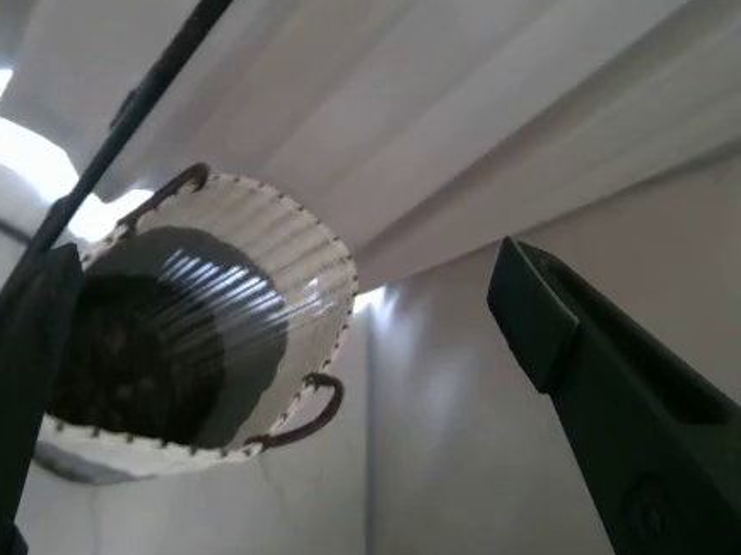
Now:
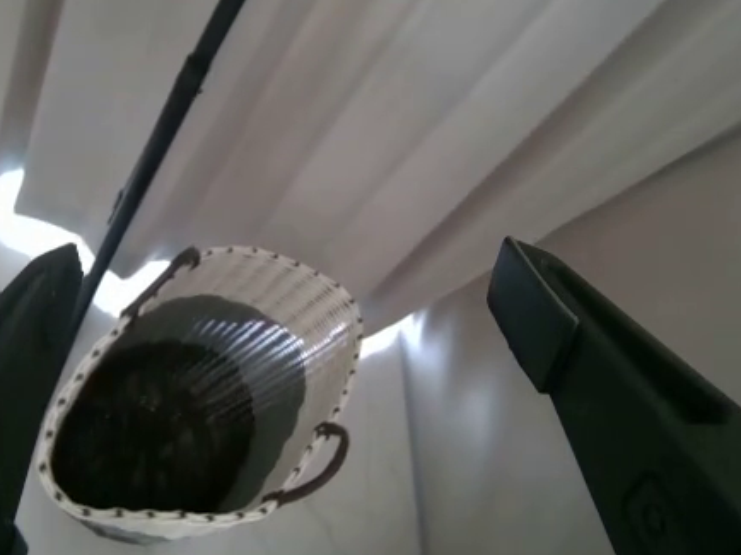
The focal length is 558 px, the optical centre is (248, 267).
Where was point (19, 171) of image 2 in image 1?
[6, 70]
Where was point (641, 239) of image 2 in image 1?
[629, 242]
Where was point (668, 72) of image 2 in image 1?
[693, 74]
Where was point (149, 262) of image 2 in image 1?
[134, 189]
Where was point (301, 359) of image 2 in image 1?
[284, 313]
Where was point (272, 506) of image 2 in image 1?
[256, 448]
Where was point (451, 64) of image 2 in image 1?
[486, 27]
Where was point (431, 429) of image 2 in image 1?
[391, 405]
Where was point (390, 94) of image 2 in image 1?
[416, 51]
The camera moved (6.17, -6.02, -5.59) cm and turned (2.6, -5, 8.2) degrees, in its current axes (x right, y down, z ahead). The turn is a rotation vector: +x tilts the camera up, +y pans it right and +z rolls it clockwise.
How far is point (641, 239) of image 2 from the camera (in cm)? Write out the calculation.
In image 1: (629, 242)
Lens distortion: small
Without the rotation = (629, 242) rotated by (-2.6, 5, -8.2) degrees = (697, 205)
Shift in x = 697 - 641 = 56 px
Pixels from centre = 697 - 248 = 449 px
Depth = (focal length * move right - pixels from centre * move ahead) / shift = (558 * 6.17 - 449 * (-5.59)) / 56 = (3442.86 - (-2509.91)) / 56 = 5952.77 / 56 = 106.3 cm
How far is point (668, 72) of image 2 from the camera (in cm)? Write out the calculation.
In image 1: (693, 74)
Lens distortion: small
Without the rotation = (693, 74) rotated by (-2.6, 5, -8.2) degrees = (736, 20)
Shift in x = 736 - 668 = 68 px
Pixels from centre = 736 - 248 = 488 px
Depth = (focal length * move right - pixels from centre * move ahead) / shift = (558 * 6.17 - 488 * (-5.59)) / 68 = (3442.86 - (-2727.92)) / 68 = 6170.78 / 68 = 90.7 cm
